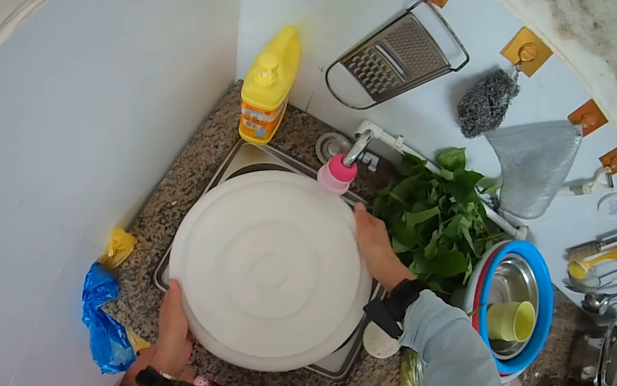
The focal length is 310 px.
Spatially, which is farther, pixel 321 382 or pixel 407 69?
pixel 321 382

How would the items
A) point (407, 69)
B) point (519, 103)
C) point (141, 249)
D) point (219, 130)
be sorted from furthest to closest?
point (219, 130) > point (141, 249) > point (407, 69) > point (519, 103)

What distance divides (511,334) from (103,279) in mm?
793

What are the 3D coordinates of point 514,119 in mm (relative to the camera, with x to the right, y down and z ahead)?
(323, -115, 386)

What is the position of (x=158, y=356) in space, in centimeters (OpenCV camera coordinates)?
(-20.3, 22.7, 34.1)

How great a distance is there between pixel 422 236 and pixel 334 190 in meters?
0.225

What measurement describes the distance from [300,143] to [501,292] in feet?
1.955

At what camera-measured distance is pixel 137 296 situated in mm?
462

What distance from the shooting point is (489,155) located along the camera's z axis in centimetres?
50.9

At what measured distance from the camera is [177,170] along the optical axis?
0.554 meters

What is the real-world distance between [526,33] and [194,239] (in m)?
0.575

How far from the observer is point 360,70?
1.629 feet

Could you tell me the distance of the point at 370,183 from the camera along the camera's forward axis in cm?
65.6

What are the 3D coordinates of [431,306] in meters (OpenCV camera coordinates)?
(0.173, 0.151, 0.376)

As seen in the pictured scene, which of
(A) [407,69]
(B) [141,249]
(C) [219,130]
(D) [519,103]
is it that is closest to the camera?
(D) [519,103]

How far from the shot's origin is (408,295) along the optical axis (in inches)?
15.46

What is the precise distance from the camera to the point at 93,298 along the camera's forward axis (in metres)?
0.423

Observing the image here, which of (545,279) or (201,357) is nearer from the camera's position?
(201,357)

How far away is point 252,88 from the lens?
1.425ft

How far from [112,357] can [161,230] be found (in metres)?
0.299

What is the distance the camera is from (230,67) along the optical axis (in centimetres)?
59.0

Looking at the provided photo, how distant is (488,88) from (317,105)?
361mm
